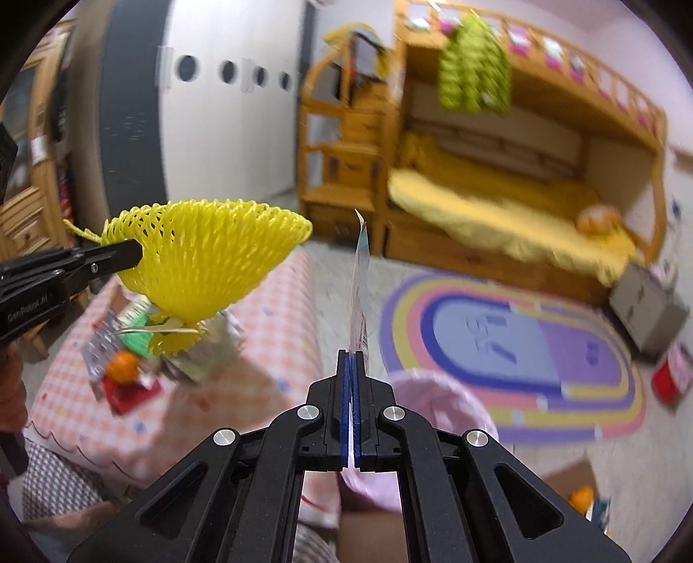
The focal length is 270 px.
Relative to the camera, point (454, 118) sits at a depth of 198.1 cm.
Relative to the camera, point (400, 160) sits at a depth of 181.1 cm.
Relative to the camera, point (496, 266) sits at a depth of 125.1 cm.
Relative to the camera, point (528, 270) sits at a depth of 119.9 cm.
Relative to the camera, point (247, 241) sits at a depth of 17.1 cm.
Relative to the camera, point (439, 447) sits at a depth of 6.1 cm.
